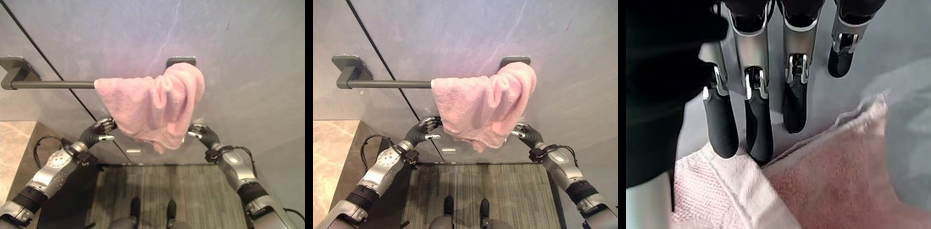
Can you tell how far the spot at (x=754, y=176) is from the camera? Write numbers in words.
sixteen centimetres
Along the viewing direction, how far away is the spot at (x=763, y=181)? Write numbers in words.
sixteen centimetres
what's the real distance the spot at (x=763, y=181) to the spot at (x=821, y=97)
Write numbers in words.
seven centimetres
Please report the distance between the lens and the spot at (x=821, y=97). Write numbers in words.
nineteen centimetres
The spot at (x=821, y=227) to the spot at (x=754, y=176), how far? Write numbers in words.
seven centimetres
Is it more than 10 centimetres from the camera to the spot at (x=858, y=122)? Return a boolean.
true
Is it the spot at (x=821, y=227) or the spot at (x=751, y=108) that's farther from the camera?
the spot at (x=821, y=227)
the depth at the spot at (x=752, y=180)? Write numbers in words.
sixteen centimetres
